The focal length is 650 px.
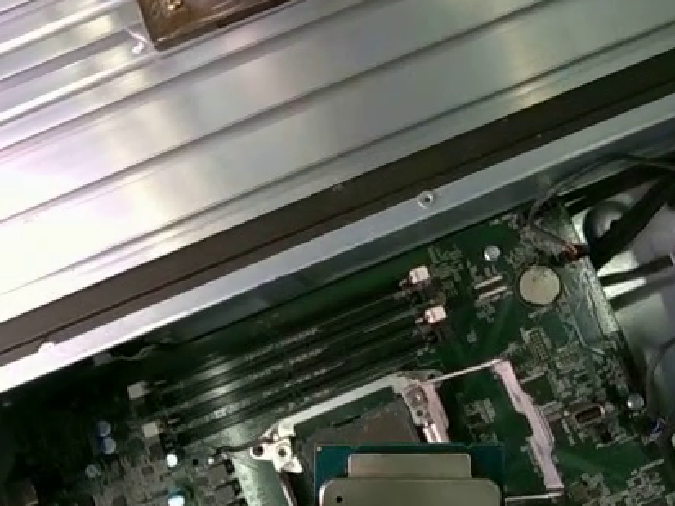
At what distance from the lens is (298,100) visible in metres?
0.37

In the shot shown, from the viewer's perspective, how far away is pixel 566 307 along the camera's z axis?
0.32 meters

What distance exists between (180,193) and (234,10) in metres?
0.11

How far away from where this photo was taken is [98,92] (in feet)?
1.25

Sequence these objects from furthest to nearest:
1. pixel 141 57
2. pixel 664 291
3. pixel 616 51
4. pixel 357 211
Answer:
pixel 141 57 → pixel 616 51 → pixel 664 291 → pixel 357 211

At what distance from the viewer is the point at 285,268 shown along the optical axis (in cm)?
18.2

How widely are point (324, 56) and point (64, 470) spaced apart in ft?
0.86

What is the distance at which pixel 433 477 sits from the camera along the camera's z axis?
145mm

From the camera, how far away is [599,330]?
0.32m

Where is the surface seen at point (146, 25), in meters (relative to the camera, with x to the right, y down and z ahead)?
(-0.110, -0.131, 0.376)

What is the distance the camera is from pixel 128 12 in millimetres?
387

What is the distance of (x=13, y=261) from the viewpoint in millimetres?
373

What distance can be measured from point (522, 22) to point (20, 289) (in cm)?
32.3

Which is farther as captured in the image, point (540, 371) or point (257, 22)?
point (257, 22)

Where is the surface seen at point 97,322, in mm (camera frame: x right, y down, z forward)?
(-67, 20, 183)

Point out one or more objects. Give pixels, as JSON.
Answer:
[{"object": "cpu cover", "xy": [528, 415]}]

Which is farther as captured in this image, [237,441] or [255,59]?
[255,59]

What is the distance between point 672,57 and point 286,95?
230 millimetres
